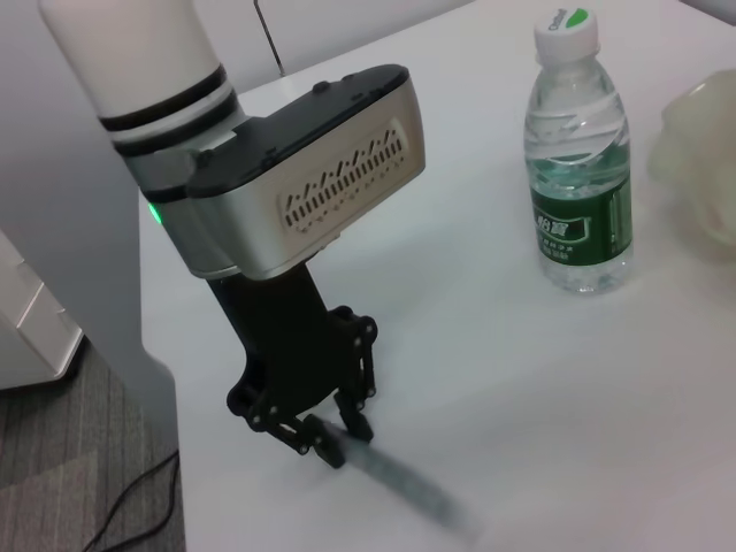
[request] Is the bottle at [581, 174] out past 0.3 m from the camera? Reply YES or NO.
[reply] YES
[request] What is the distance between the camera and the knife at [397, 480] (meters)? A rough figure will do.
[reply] 0.40
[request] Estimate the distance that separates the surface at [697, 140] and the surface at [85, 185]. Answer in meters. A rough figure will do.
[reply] 0.69
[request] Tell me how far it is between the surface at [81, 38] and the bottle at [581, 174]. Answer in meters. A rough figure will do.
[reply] 0.27
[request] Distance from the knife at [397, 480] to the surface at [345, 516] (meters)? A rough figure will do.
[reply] 0.04
